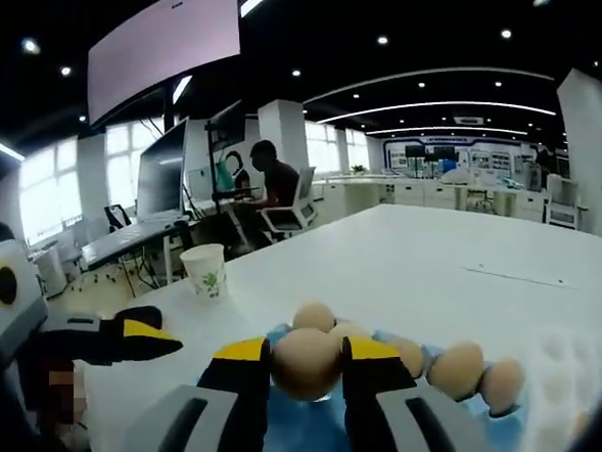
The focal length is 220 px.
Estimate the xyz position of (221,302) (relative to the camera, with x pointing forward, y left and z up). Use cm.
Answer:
(31.5, 12.9, -12.1)

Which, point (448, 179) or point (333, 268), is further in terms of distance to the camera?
point (448, 179)

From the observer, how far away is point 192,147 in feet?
13.36

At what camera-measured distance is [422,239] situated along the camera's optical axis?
488 mm

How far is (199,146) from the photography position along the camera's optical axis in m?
4.17

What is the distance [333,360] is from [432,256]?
15.42 inches

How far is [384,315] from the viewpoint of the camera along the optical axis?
0.24m

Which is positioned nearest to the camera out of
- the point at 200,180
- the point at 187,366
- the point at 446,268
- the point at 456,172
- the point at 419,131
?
the point at 187,366

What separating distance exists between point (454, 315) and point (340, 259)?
263 millimetres

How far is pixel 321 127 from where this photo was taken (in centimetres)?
582.5

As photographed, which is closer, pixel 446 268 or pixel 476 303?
pixel 476 303

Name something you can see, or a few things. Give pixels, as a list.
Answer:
- blue egg tray (318,440)

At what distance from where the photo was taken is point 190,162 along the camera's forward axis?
160.39 inches

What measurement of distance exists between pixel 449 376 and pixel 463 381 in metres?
0.01

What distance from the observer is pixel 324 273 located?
386 millimetres

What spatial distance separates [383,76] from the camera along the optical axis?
3.12 meters

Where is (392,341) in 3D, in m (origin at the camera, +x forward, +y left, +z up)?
(0.135, -0.069, -0.086)

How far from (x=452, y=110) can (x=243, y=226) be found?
6087mm
